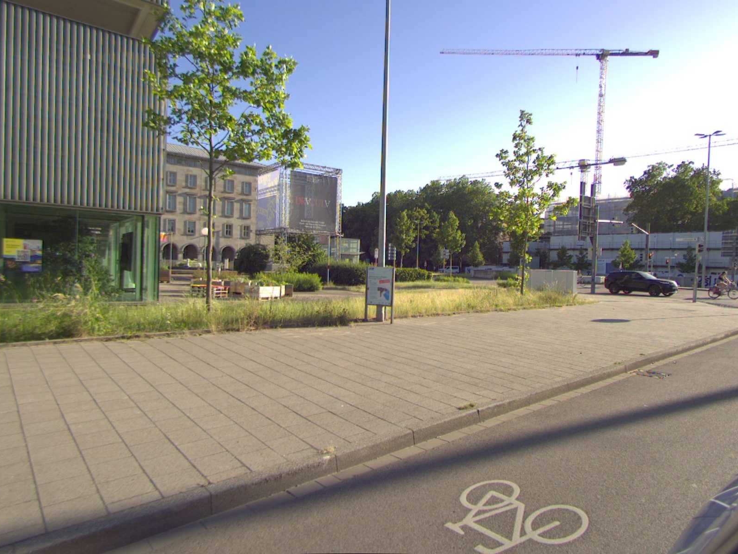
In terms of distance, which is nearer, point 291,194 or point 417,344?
point 417,344

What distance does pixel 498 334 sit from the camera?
30.9 ft

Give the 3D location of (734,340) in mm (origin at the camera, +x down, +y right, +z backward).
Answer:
(1407, 8518, -10938)

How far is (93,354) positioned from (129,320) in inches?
112

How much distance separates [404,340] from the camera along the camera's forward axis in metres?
8.27

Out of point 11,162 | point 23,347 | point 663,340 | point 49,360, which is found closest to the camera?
point 49,360

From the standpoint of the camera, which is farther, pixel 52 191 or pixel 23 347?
pixel 52 191

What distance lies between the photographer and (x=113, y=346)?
6654 millimetres

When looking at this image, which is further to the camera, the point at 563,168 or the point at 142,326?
the point at 563,168

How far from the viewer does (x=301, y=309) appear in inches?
459

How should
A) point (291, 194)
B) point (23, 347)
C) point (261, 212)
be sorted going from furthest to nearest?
point (261, 212) > point (291, 194) > point (23, 347)

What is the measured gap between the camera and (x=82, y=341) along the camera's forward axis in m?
6.83

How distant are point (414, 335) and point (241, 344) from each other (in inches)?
131

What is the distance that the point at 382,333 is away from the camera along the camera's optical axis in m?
8.95

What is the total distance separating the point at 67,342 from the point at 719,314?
1862cm

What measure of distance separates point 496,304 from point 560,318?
262cm

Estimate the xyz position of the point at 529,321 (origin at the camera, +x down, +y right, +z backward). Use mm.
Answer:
(1081, 4050, -11730)

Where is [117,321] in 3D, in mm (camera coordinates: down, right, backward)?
(752, -4454, -7985)

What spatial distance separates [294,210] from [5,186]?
23.5m

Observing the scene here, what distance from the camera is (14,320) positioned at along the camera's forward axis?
6903mm

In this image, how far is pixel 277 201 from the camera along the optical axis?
3452cm

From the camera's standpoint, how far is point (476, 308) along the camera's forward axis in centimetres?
1378

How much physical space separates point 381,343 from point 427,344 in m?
0.81
